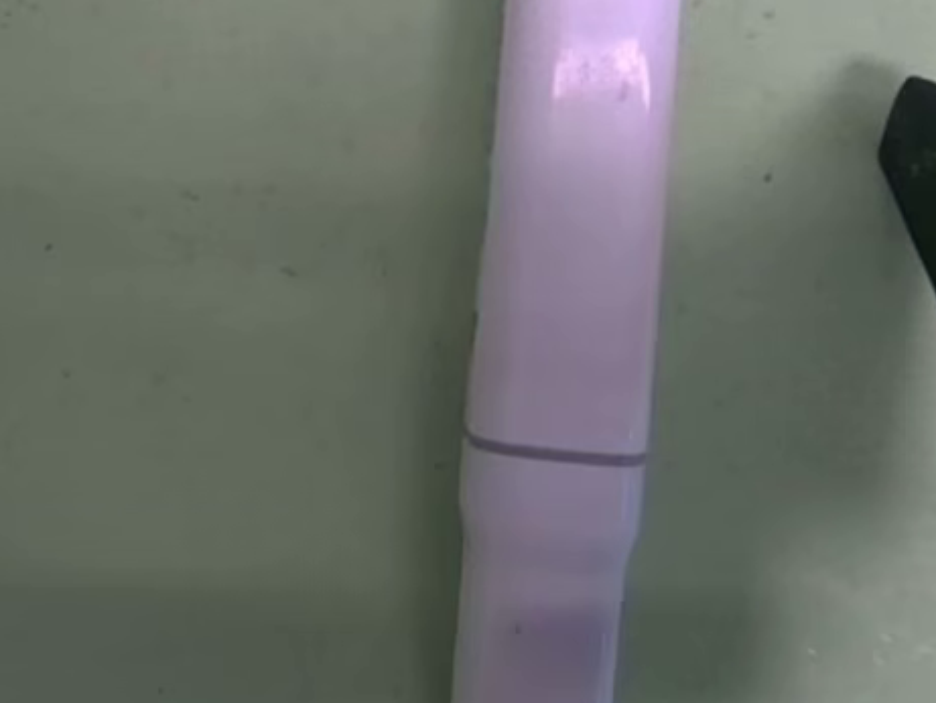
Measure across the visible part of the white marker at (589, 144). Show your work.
Real span ≈ 1.4 cm
Edges: (495, 137), (668, 150)
Span in the image = √((668 - 495)² + (150 - 137)²) = 173 px
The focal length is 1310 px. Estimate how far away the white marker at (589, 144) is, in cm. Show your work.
Depth = focal length · real span / span in the image = 1310 · 1.4 / 173 = 10.6 cm
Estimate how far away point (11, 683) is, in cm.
11.8
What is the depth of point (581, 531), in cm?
11.0
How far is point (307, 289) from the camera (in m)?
0.117
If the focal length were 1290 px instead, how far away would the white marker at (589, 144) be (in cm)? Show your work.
Depth = focal length · real span / span in the image = 1290 · 1.4 / 173 = 10.4 cm
